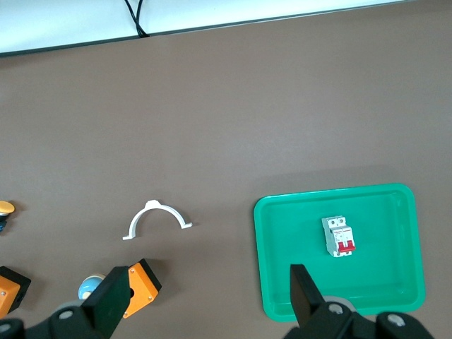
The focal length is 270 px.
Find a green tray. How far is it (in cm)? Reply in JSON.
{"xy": [282, 282], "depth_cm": 58.8}
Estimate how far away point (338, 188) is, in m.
0.59
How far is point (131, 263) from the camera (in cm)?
60.1
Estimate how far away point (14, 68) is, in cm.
61.7
